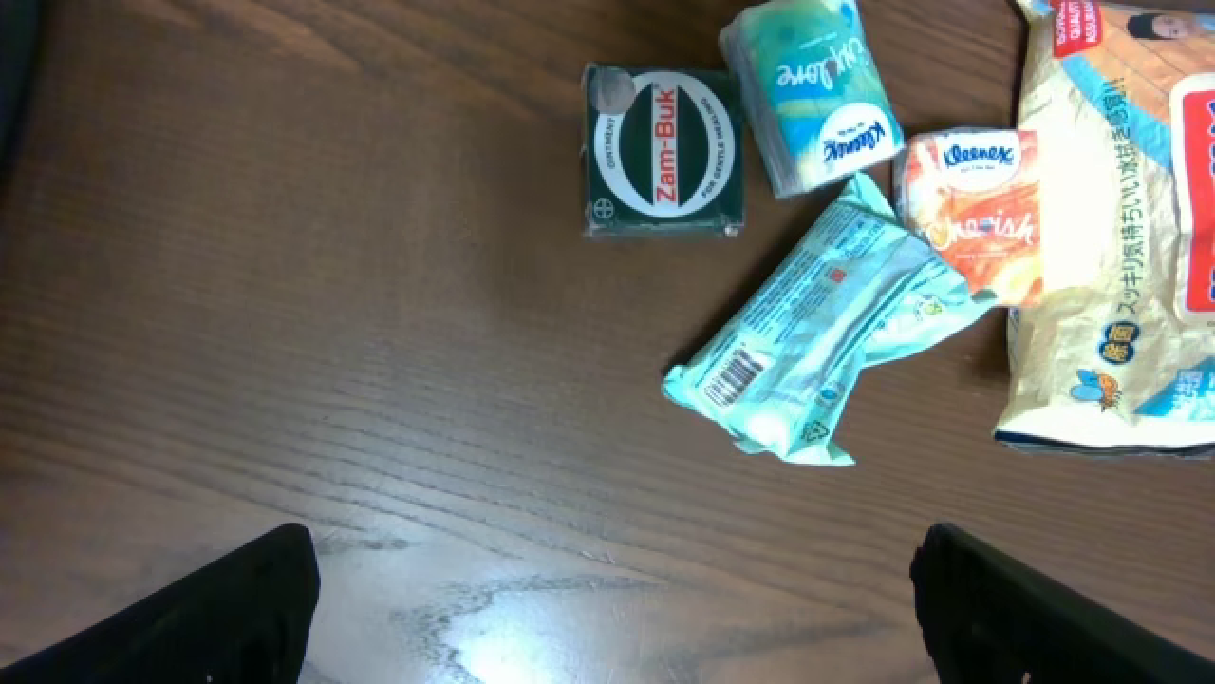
Turning the camera which way, right or left, would succeed in moving the snack bag @ 969,168 toward the centre of the frame?
Right
If the wrist turned the camera toward the snack bag @ 969,168, would it be turning left or right?
Right
